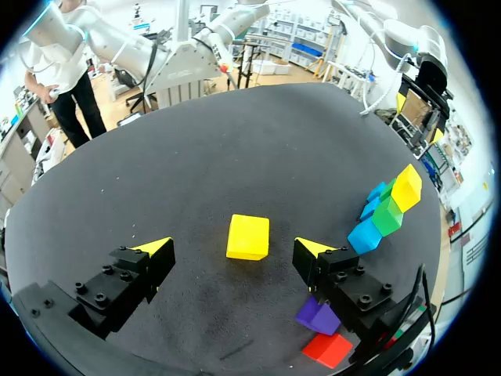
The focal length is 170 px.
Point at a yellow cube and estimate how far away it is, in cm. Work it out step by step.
Position in the image: (249, 231)
Edges: (229, 235), (268, 240)
Size in pixels = √((268 − 229)² + (240 − 235)²) = 39 px
Real size ≈ 3.0 cm
Distance from the camera = focal length × real size ÷ size in pixels = 170 × 3.0 ÷ 39 = 13.1 cm
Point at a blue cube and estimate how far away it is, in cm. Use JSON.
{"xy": [364, 238], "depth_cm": 13.6}
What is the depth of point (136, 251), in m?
0.070
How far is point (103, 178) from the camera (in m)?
0.160
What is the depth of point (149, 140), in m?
0.206
